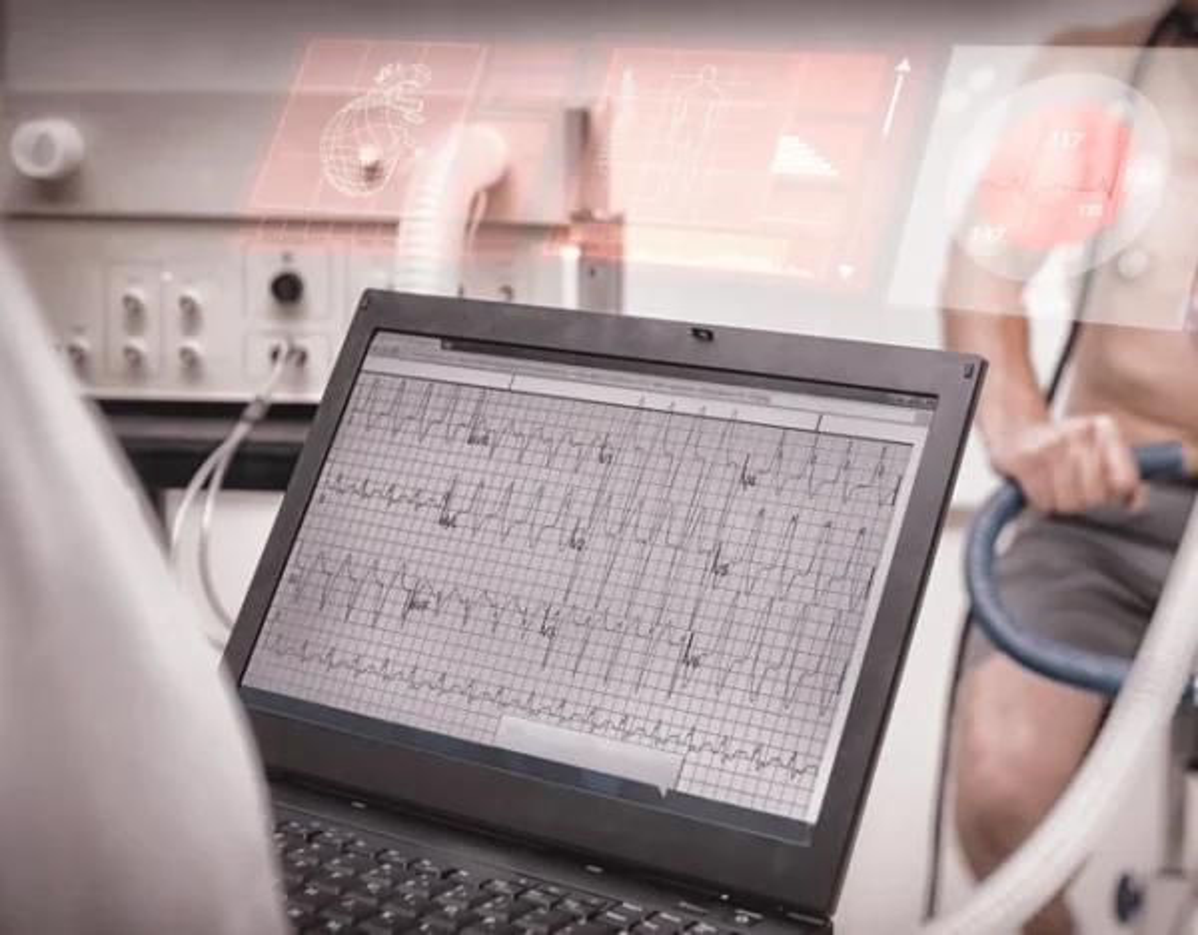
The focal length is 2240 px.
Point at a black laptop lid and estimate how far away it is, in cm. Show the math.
Location: (607, 580)
Edge pixels: (254, 586), (925, 574)
Apparent size = sqrt((925 - 254)^2 + (586 - 574)^2) = 671 px
Physical size ≈ 34.0 cm
Distance = focal length * physical size / apparent size = 2240 * 34.0 / 671 = 113.5 cm
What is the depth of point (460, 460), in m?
1.198
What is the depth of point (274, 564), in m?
1.210
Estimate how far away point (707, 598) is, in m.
1.110
